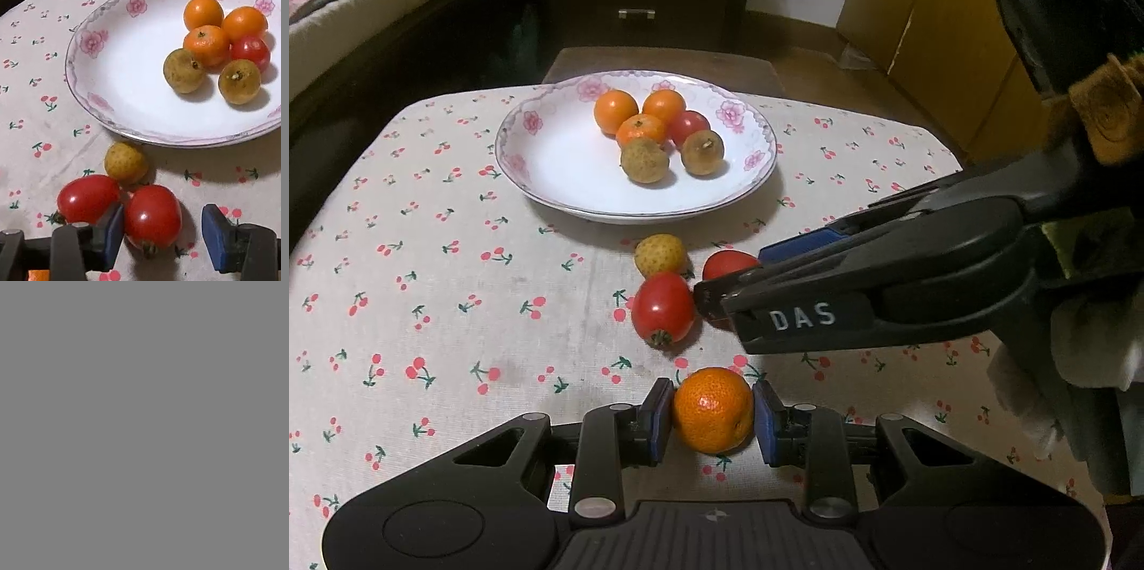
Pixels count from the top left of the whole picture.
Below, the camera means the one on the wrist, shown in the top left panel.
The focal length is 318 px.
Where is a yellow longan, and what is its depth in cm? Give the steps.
Position in the image: (126, 161)
Opposite edges: (107, 150), (144, 177)
Size in the image = sqrt((144 - 107)**2 + (177 - 150)**2) = 46 px
Physical size ~ 2.7 cm
Depth = focal length * physical size / size in the image = 318 * 2.7 / 46 = 18.7 cm
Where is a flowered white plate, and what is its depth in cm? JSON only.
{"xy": [126, 79], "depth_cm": 23.1}
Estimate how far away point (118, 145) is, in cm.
18.1
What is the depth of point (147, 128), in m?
0.193
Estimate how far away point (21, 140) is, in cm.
22.0
